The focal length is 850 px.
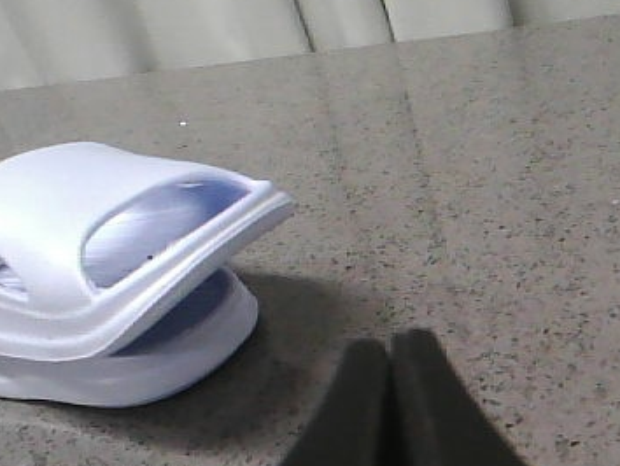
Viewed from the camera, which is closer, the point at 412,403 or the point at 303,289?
the point at 412,403

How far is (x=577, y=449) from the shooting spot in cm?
26.5

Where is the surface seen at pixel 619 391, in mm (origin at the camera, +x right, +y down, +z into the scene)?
(101, 52, 279)

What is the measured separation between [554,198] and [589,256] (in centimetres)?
5.4

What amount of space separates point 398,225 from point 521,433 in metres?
0.156

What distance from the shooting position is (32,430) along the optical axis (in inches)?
14.32

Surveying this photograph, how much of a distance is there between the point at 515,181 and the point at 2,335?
238 mm

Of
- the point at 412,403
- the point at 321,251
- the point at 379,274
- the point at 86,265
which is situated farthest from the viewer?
the point at 321,251

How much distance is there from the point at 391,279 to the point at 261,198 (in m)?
0.085

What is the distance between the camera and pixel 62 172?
338 millimetres

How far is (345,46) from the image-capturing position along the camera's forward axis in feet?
2.262

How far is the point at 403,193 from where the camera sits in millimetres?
442

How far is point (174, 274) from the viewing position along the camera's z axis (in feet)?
0.960

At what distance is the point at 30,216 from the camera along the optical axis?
318 millimetres

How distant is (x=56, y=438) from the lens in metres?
0.354

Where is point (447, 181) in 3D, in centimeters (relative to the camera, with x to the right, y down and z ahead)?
(7.1, -2.7, 43.9)

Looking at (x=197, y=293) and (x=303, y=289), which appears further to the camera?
(x=303, y=289)

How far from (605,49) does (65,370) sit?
37.2 centimetres

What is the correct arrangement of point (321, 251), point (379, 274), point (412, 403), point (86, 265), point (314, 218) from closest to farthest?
1. point (412, 403)
2. point (86, 265)
3. point (379, 274)
4. point (321, 251)
5. point (314, 218)

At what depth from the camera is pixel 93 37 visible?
0.789m

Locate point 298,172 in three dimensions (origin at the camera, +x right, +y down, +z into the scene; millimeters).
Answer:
(-7, -35, 502)

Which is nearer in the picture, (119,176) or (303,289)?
(119,176)
